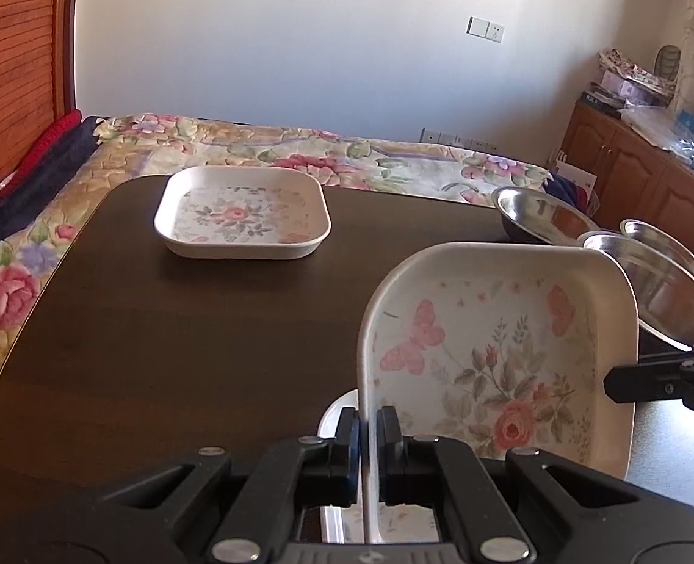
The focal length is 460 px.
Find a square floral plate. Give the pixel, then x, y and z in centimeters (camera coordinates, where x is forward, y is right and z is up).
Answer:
(242, 219), at (41.2, -9.7, 5.8)

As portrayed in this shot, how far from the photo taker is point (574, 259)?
7.74 inches

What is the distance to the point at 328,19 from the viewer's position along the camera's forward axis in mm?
1791

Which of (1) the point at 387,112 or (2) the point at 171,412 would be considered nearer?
(2) the point at 171,412

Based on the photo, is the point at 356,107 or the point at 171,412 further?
the point at 356,107

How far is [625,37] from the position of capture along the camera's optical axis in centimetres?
179.9

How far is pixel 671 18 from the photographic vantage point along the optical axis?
1665mm

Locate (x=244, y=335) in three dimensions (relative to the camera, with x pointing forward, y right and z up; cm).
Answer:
(30.0, -6.9, -3.5)

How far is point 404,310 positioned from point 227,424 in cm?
13.0

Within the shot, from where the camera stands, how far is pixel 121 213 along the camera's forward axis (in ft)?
1.305

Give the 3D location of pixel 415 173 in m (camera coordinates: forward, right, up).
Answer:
(1.283, 0.194, 0.316)

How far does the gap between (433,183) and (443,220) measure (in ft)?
2.697

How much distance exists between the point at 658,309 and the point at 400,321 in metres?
0.354

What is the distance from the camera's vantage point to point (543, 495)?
0.070 metres

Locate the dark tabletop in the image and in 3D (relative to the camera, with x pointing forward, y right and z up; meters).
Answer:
(174, 353), at (0.276, -0.111, -0.044)

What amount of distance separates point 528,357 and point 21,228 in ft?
2.801

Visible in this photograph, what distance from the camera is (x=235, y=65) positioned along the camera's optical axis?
187.9 centimetres

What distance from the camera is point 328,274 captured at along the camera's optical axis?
0.367 m

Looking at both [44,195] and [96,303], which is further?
[44,195]
